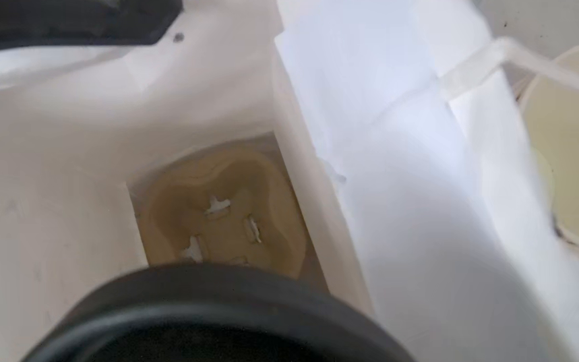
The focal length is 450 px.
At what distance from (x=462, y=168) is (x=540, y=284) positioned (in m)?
0.025

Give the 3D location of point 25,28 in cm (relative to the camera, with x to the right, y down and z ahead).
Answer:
(-6.0, -3.2, 9.7)

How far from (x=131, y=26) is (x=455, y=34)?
0.074 metres

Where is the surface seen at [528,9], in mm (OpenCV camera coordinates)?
(175, -119, 381)

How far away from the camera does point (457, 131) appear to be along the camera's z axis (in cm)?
10.0

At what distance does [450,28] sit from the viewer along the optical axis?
98mm

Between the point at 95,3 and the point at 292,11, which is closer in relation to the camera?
the point at 95,3

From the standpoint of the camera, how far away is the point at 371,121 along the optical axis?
0.396 ft

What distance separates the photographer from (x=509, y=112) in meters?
0.093

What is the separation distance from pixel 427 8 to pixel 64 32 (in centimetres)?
8.1

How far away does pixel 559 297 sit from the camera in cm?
9.1

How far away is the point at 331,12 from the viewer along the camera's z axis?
4.72 inches

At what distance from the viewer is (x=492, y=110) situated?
3.74 inches

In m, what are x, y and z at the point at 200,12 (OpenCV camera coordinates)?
(-0.027, -0.045, 0.131)

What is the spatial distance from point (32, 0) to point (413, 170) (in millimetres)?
96

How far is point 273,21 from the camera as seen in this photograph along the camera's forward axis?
151mm

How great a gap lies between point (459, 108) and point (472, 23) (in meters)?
0.015

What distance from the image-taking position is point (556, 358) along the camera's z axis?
0.303ft

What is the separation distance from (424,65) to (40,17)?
0.283ft
